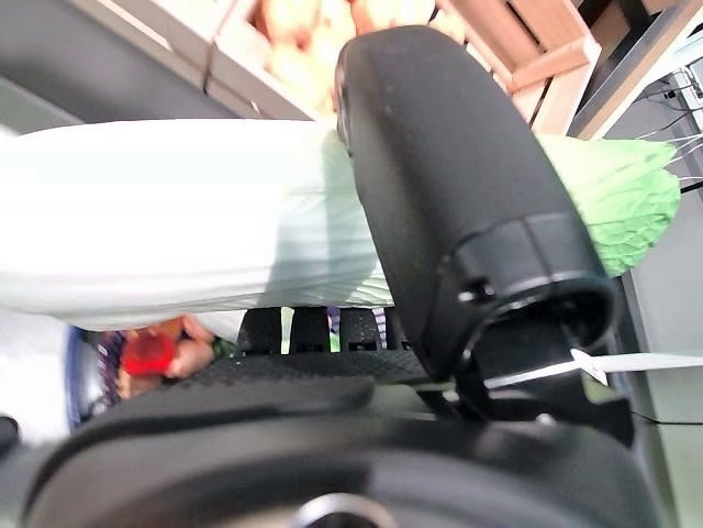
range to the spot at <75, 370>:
26.6 cm
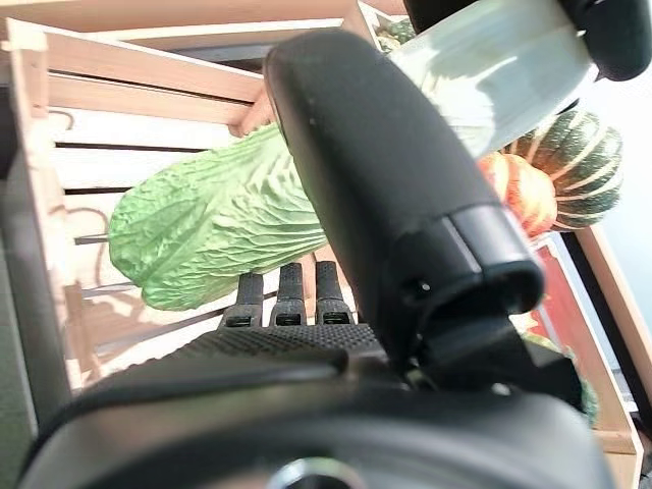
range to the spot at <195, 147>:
55.4 cm
